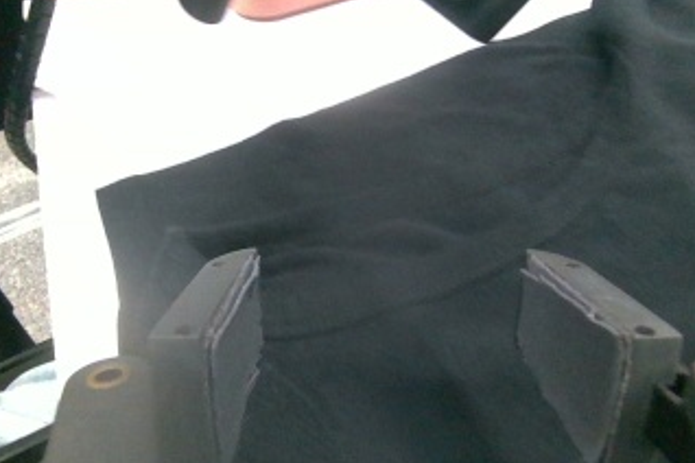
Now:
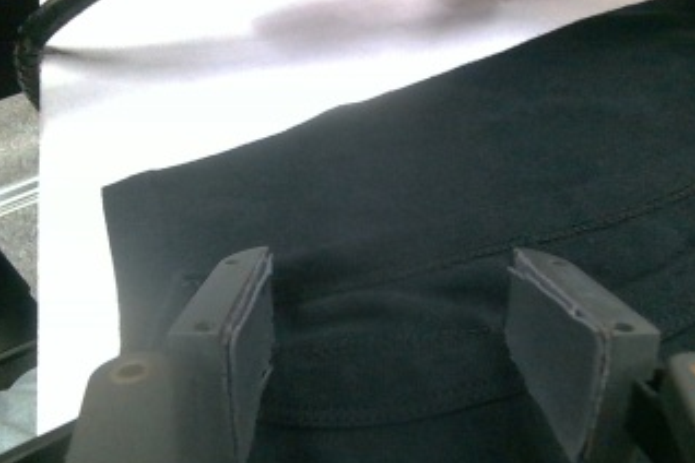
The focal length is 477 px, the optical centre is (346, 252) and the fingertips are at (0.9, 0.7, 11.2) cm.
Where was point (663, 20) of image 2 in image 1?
[527, 48]
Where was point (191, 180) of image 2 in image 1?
[175, 182]
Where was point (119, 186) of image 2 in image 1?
[110, 189]
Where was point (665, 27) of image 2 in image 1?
[528, 53]
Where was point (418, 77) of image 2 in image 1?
[344, 97]
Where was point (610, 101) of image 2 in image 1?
[485, 109]
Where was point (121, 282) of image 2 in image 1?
[120, 279]
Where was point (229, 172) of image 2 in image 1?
[208, 175]
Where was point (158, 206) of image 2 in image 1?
[148, 207]
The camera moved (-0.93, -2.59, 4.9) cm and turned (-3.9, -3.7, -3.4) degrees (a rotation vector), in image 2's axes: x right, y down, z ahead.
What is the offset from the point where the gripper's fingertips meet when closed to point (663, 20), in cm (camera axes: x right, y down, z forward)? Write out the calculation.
In image 1: (527, 48)
Lens distortion: small
Corrected for the turn = (527, 48) rotated by (3.9, 3.7, 3.4) degrees = (583, 15)
Shift in x = 583 - 663 = -80 px
Pixels from centre = 583 - 346 = 237 px
Depth = (focal length × move right - pixels from centre × move ahead) / shift = (477 × (-0.93) - 237 × 4.9) / (-80) = (-443.61 - 1161.3) / (-80) = -1604.91 / (-80) = 20.1 cm
Right of the camera ≈ 13.6 cm
Down from the camera ≈ -9.8 cm
Offset = (right, down, depth) - fingertips = (13.6, -9.8, 20.1) - (0.9, 0.7, 11.2) = (12.7, -10.5, 8.9) cm
Between the fingers? no
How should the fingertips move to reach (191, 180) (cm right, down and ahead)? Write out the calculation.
In image 1: (175, 182)
Lens distortion: small
Corrected for the turn = (175, 182) rotated by (3.9, 3.7, 3.4) degrees = (212, 141)
Shift in y = 141 - 180 = -39 px
Pixels from centre = 141 - 252 = -111 px
Depth = (focal length × move down - pixels from centre × move ahead) / shift = (477 × (-2.59) - (-111) × 4.9) / (-39) = (-1235.43 - (-543.9)) / (-39) = -691.53 / (-39) = 17.7 cm
Right of the camera = (x - centre x) × depth / focal length = (191 - 346) × 17.7 / 477 = -5.8 cm
Down from the camera = (y - centre y) × depth / focal length = (180 - 252) × 17.7 / 477 = -2.7 cm
Offset = (right, down, depth) - fingertips = (-5.8, -2.7, 17.7) - (0.9, 0.7, 11.2) = (-6.7, -3.4, 6.5) cm
Between the fingers? no
